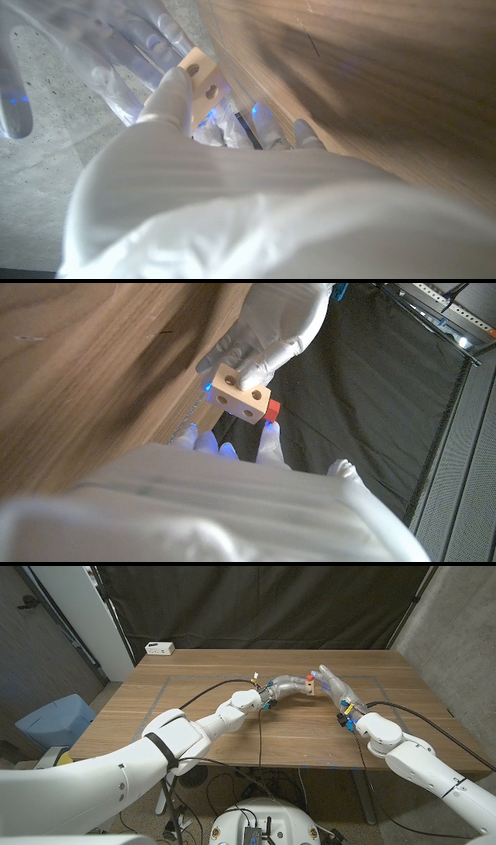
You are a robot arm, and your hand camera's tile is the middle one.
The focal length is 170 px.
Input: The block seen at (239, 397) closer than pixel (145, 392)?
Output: Yes
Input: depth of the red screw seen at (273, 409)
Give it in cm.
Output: 18.6 centimeters
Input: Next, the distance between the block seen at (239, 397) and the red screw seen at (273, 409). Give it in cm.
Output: 3.9 centimeters
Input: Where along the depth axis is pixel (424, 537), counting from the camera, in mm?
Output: 1172 millimeters
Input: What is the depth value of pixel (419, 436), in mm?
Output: 753 millimeters
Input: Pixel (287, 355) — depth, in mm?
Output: 183 millimeters
